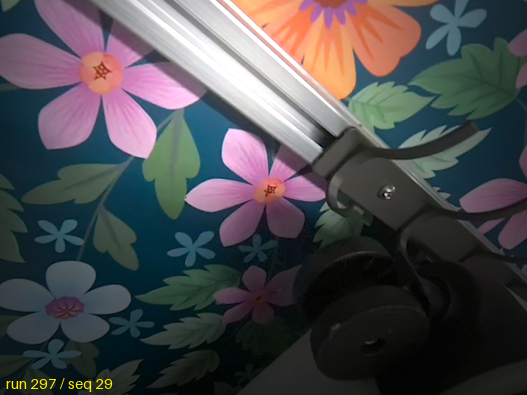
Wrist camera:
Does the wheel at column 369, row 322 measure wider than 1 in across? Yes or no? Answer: Yes
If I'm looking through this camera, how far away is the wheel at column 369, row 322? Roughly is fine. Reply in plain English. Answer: It's 7 in away.
